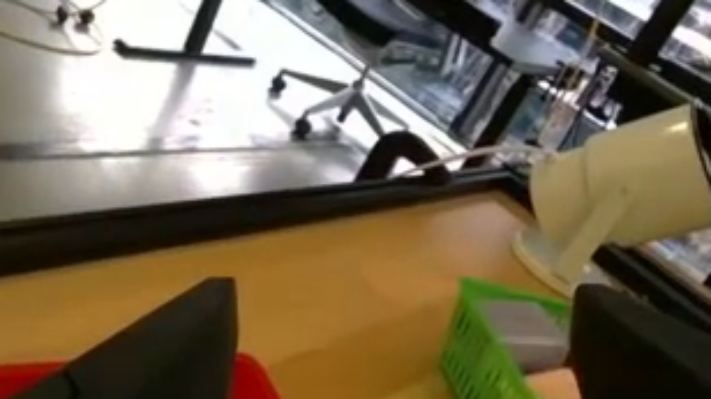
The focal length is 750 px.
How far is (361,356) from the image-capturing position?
17.83 inches

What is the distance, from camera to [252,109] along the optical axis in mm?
3040

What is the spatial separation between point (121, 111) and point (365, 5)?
1032mm

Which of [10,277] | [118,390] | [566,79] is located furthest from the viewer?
[566,79]

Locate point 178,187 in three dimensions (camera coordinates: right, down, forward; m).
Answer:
(-0.540, -0.036, 2.267)

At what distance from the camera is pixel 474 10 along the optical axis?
209.1 centimetres

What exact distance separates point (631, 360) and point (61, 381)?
6.3 cm

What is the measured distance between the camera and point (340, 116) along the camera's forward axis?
3315 mm

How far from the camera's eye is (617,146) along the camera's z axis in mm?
633

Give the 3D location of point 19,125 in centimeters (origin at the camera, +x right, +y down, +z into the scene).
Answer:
(-97.5, -21.5, 212.7)

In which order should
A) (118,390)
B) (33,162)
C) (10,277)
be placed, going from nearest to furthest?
(118,390)
(10,277)
(33,162)

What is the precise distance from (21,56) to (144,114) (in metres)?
0.45

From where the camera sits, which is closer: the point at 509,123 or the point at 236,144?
the point at 509,123

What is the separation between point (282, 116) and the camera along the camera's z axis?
3.12 metres

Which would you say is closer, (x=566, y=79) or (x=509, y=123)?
(x=566, y=79)

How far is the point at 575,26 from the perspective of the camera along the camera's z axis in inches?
140.47

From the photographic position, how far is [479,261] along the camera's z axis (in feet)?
2.12

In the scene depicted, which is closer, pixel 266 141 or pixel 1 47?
pixel 1 47

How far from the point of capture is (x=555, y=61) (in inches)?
88.07

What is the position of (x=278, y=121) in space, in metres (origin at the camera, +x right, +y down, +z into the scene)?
(-0.318, -0.322, 3.042)

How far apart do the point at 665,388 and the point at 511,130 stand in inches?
100.27

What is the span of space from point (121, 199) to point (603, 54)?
4.494 feet

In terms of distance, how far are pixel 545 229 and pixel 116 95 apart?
2177mm
